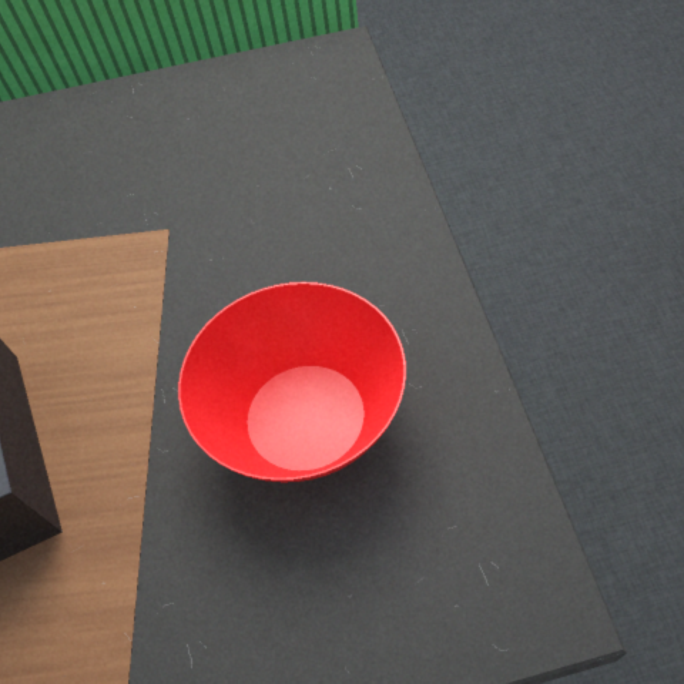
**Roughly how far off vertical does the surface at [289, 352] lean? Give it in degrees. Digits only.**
33

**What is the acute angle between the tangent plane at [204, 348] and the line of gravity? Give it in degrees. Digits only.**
19

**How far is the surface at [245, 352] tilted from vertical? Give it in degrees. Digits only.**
29

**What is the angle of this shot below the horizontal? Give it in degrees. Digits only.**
56

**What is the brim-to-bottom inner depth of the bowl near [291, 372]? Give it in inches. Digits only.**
2.3

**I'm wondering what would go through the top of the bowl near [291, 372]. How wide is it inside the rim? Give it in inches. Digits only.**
5.5

